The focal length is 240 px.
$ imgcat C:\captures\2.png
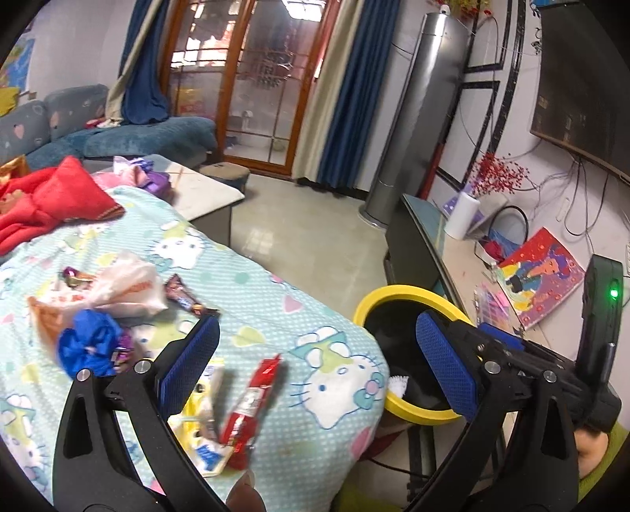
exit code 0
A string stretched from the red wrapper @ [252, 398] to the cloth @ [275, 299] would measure 13 centimeters.
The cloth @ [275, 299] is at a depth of 28 centimeters.
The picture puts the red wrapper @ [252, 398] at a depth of 16 centimeters.
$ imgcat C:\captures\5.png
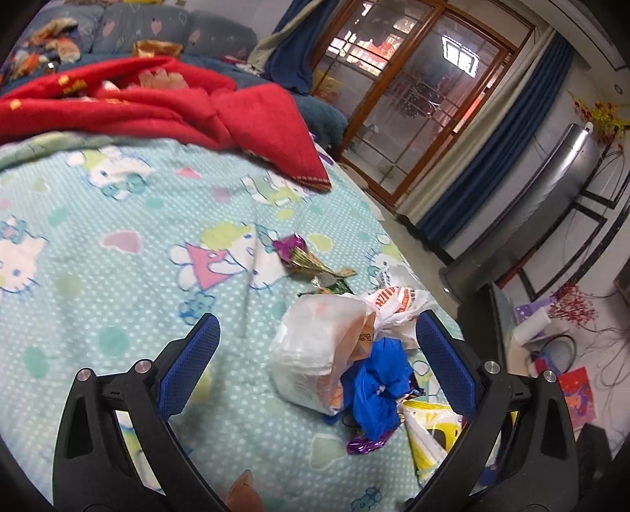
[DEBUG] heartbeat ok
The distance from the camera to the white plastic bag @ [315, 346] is 11 centimeters.
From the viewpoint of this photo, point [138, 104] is 21 centimeters away.
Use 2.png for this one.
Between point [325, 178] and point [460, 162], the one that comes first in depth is point [460, 162].
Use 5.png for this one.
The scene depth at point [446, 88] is 162 centimeters.
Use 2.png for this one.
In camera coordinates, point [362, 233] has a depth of 167 centimeters.
